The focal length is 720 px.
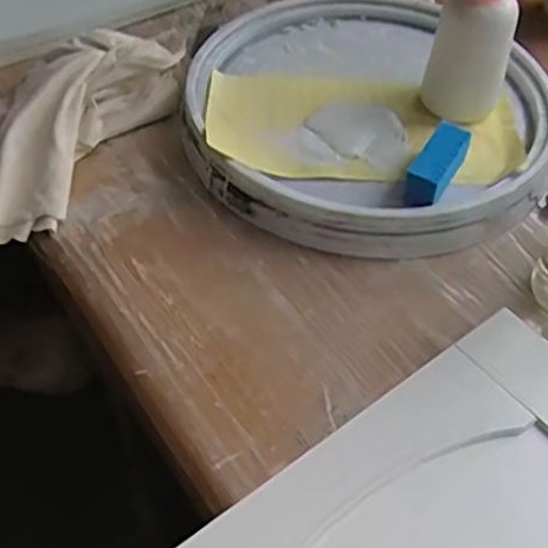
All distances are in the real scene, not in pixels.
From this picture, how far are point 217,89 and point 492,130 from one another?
0.728 ft

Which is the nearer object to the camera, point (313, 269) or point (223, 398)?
point (223, 398)

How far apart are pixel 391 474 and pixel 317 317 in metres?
0.120

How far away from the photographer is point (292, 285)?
0.491 metres

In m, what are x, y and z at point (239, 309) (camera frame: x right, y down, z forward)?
(-0.023, 0.024, 0.478)

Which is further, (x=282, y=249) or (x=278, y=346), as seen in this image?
(x=282, y=249)

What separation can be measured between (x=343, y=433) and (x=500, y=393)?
0.097 meters

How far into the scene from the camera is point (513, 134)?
57.1 centimetres

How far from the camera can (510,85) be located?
0.584m

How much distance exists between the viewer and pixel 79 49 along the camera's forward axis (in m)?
0.590

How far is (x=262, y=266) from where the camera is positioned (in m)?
0.503

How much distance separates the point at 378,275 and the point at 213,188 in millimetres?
140

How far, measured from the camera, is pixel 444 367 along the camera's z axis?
0.439m

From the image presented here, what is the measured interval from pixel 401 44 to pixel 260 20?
129 millimetres

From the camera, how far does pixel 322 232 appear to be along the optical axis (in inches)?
19.83

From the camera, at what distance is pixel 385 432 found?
16.04 inches

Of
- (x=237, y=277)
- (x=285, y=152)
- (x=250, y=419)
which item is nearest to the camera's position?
(x=250, y=419)

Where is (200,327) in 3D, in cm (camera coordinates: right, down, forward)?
(-4.7, 3.4, 46.6)

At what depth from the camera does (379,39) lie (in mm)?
667

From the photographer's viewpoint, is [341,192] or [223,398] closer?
[223,398]

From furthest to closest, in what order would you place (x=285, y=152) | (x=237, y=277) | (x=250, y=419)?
(x=285, y=152) → (x=237, y=277) → (x=250, y=419)

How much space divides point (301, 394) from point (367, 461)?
0.062 meters

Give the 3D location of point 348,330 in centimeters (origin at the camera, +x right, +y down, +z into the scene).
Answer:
(4.8, 3.7, 46.7)
